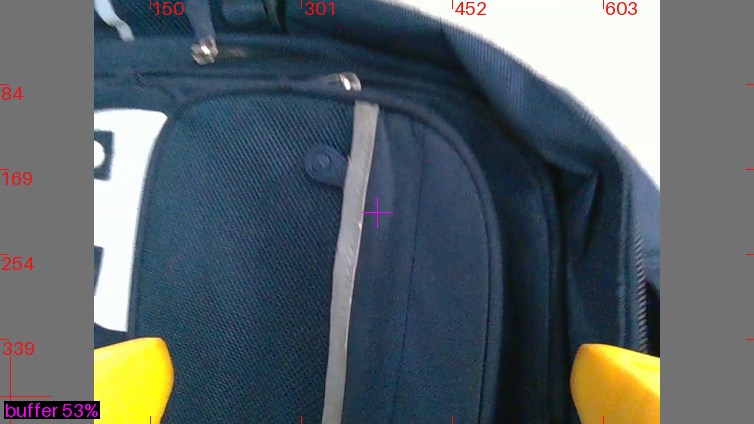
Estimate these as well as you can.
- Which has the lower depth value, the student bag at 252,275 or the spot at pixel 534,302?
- The spot at pixel 534,302 is closest.
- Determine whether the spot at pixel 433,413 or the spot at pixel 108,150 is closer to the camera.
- The closer one is the spot at pixel 433,413.
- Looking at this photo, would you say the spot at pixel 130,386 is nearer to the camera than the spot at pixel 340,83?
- Yes.
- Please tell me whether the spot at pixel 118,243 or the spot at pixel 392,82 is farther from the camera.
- That would be the spot at pixel 118,243.
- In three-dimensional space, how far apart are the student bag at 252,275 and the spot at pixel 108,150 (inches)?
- About 4.3 inches.
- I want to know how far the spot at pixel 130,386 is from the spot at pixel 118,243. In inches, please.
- I'd say 5.6 inches.
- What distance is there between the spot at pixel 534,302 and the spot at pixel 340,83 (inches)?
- 4.3 inches or so.
